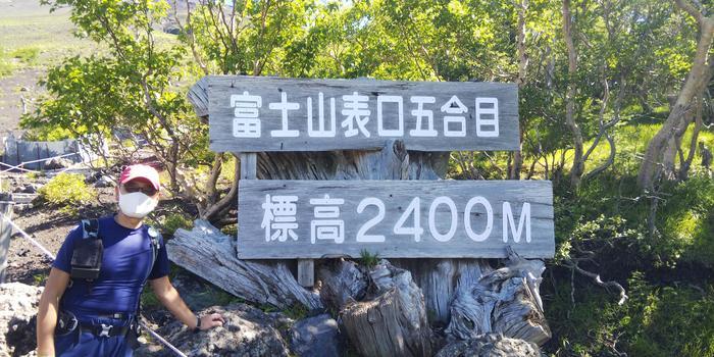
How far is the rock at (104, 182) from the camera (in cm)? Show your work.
Edge pixels: (93, 184), (116, 184)
Physical size: about 38.6 cm
Apparent size = 116 - 93 = 23 px
Focal length: about 630 px
Distance = focal length * physical size / apparent size = 630 * 38.6 / 23 = 1057.3 cm
